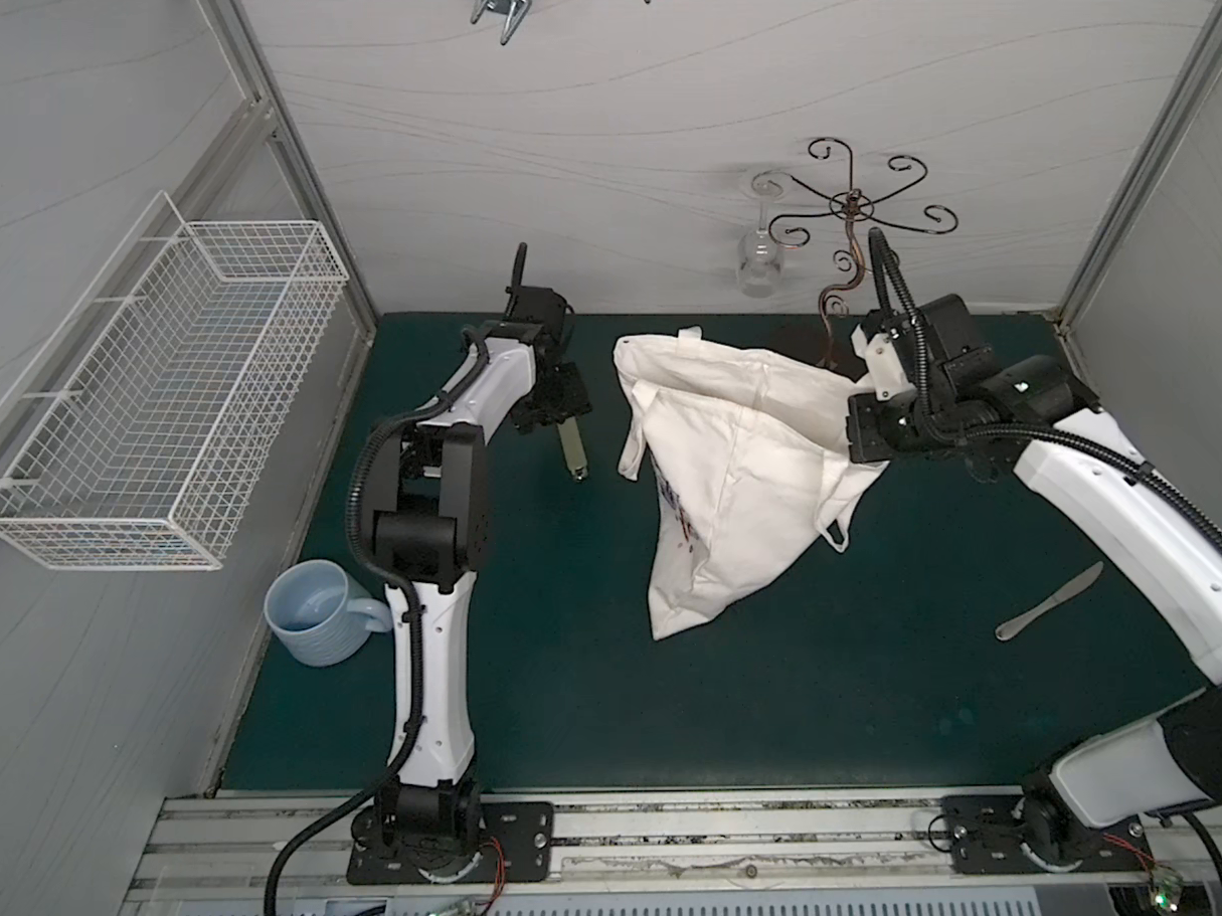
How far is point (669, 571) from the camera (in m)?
0.892
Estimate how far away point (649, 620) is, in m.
0.893
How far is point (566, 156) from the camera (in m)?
1.069
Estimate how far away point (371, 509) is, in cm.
60.5
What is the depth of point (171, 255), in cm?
75.5
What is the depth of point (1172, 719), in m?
0.480
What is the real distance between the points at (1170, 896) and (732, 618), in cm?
50.7
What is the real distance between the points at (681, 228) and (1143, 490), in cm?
78.5
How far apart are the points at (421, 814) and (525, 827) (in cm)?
14.7
